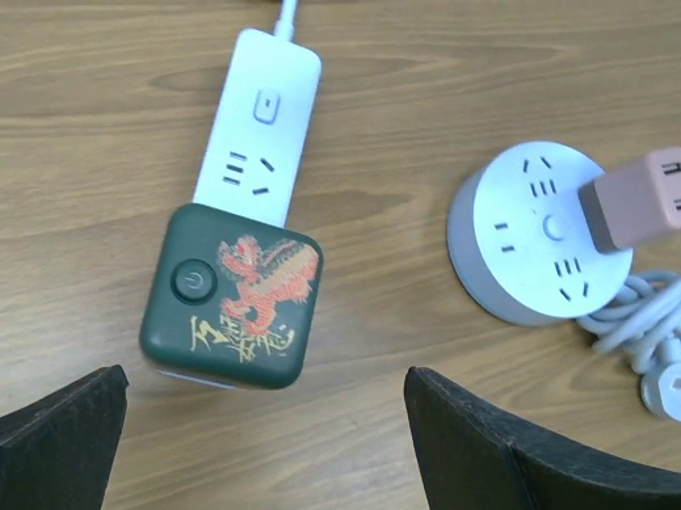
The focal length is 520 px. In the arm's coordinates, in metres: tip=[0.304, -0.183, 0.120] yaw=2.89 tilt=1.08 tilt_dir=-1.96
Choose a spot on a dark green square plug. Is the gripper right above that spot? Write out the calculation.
Dark green square plug: at (236, 278)
Going straight down, the gripper lands at: (250, 382)
Offset right in the picture ≈ -0.006 m
Offset up in the picture ≈ 0.035 m
Picture right, in the arm's axes = (cos(yaw), sin(yaw)) = (cos(2.89), sin(2.89)) = (-0.969, 0.249)
Picture up, in the arm's axes = (-sin(yaw), cos(yaw)) = (-0.249, -0.969)
Move = offset right × picture right + offset up × picture up = -0.006 × (-0.969, 0.249) + 0.035 × (-0.249, -0.969) = (-0.003, -0.035) m
Target = tip + move = (0.304, -0.183) + (-0.003, -0.035) = (0.301, -0.218) m
Distance to move = √((-0.003)² + (-0.035)²) = 0.035 m
Lined up (within 0.02 m)? 0.035 ≥ 0.02, so no
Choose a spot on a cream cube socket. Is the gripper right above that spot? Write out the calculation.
Cream cube socket: at (647, 199)
Going straight down, the gripper lands at: (250, 382)
Offset right in the picture ≈ 0.194 m
Offset up in the picture ≈ 0.088 m
Picture right, in the arm's axes = (cos(yaw), sin(yaw)) = (cos(2.89), sin(2.89)) = (-0.969, 0.249)
Picture up, in the arm's axes = (-sin(yaw), cos(yaw)) = (-0.249, -0.969)
Move = offset right × picture right + offset up × picture up = 0.194 × (-0.969, 0.249) + 0.088 × (-0.249, -0.969) = (-0.210, -0.037) m
Target = tip + move = (0.304, -0.183) + (-0.210, -0.037) = (0.094, -0.220) m
Distance to move = √((-0.210)² + (-0.037)²) = 0.213 m
Lined up (within 0.02 m)? 0.213 ≥ 0.02, so no
